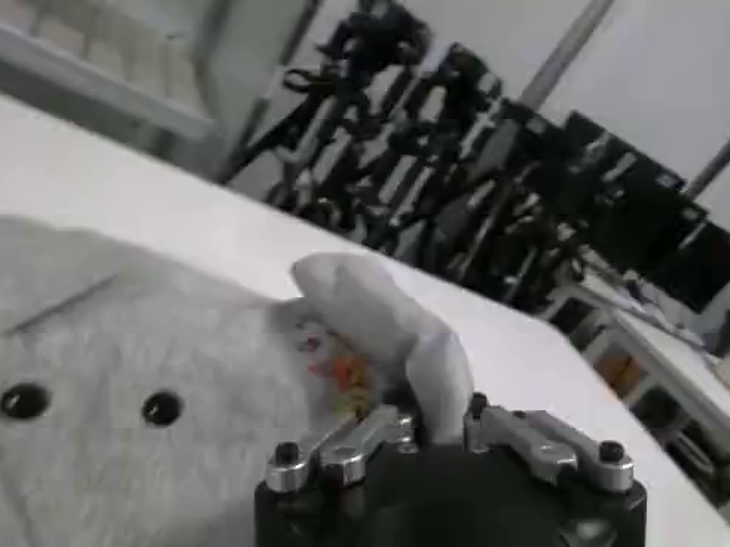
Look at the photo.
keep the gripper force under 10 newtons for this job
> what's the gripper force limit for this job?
the gripper force should stay under 10 newtons.
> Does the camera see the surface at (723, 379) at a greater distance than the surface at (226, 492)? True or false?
true
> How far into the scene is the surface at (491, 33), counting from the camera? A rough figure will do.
roughly 156 cm
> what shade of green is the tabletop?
the tabletop isn't green, it's white.
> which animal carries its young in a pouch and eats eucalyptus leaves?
a koala
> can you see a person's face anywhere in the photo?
no, there's no face in view.
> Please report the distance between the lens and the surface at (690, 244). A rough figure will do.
roughly 173 cm
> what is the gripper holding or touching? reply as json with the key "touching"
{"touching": "grey fabric"}
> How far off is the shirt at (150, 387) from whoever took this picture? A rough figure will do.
roughly 24 cm
